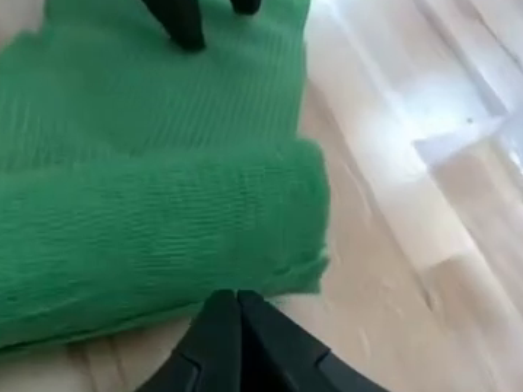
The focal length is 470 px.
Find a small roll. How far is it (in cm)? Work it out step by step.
Pixel: (63, 254)
Edges: (73, 166), (105, 332)
Apparent span = sqrt((105 - 73)^2 + (332 - 166)^2) = 169 px
Physical span: about 4.1 cm
Distance = focal length * physical span / apparent span = 470 * 4.1 / 169 = 11.4 cm
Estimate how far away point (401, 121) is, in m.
0.213
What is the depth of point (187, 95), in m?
0.173
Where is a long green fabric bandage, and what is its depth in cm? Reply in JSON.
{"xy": [137, 198], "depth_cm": 11.5}
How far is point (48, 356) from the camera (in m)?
0.121
